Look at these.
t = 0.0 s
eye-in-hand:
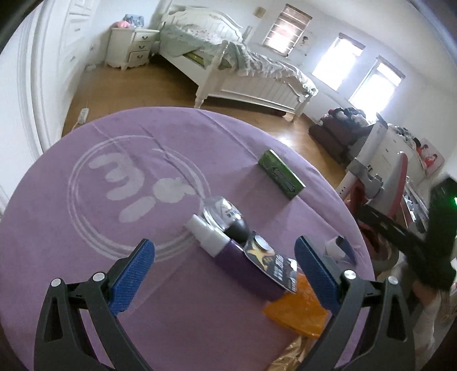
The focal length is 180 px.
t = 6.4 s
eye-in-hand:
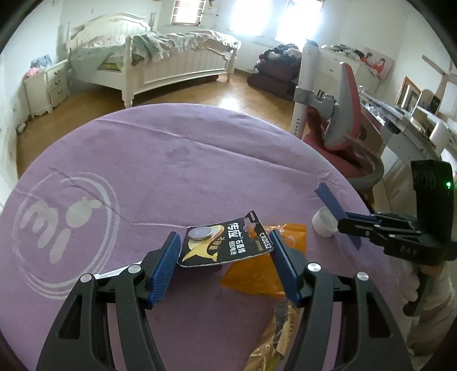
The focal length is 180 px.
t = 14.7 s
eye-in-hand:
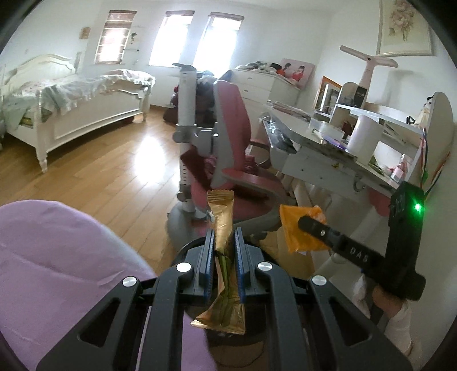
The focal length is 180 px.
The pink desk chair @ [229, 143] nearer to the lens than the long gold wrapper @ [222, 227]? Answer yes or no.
no
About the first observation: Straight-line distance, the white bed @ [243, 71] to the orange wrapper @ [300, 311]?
Somewhere around 1687 millimetres.
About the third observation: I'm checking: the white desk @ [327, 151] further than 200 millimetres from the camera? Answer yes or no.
yes
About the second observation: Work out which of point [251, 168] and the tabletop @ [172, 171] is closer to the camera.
The closer one is the tabletop @ [172, 171].
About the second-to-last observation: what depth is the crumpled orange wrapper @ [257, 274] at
Roughly 125 millimetres from the viewpoint.
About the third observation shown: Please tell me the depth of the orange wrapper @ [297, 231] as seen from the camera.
I'd estimate 217 millimetres.
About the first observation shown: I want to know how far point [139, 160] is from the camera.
Approximately 179 millimetres.
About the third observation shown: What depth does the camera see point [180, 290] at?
It's roughly 66 millimetres from the lens.
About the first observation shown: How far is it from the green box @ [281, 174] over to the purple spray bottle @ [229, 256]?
About 166 millimetres apart.
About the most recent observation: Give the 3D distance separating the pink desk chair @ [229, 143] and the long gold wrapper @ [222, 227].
I'd say 428 millimetres.
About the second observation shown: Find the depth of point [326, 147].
It's roughly 661 millimetres from the lens.
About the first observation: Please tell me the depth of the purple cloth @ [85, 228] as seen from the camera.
111 millimetres from the camera.
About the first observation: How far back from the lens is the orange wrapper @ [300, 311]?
124 millimetres.
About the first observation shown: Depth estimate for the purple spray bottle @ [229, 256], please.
Looks like 137 millimetres.
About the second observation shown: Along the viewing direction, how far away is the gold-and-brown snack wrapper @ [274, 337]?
The camera is 97 millimetres from the gold-and-brown snack wrapper @ [274, 337].
